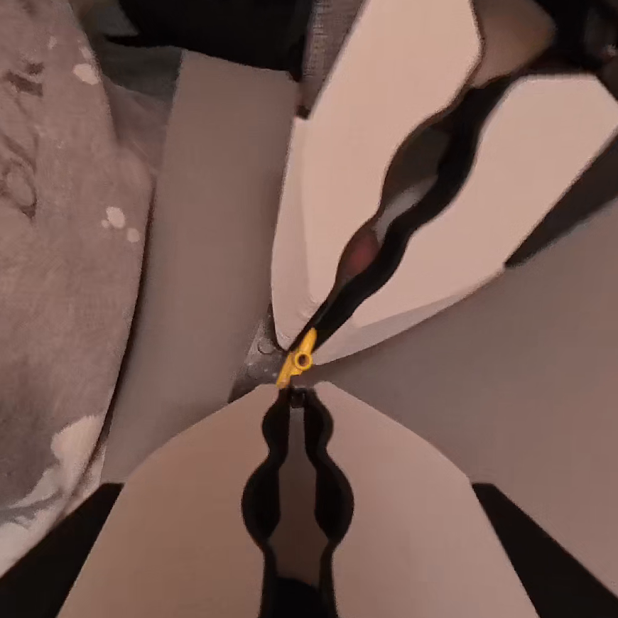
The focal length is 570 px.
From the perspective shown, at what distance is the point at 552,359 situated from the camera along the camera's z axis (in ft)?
0.675

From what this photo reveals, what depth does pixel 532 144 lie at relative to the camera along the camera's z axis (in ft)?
0.466

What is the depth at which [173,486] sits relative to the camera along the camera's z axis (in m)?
0.090

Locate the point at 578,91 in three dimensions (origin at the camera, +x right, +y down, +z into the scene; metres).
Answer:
(0.060, -0.045, 0.141)

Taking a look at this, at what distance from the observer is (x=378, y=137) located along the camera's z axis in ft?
0.461

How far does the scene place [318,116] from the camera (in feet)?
0.456

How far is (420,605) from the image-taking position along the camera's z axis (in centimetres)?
6.8

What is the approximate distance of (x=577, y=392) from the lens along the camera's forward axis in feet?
0.649

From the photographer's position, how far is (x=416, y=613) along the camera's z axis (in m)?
0.067

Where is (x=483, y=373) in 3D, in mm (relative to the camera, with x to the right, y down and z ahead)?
(65, 27, 213)

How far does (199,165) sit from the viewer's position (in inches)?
12.21

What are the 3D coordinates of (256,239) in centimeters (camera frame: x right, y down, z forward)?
(-2.4, -2.8, 27.9)
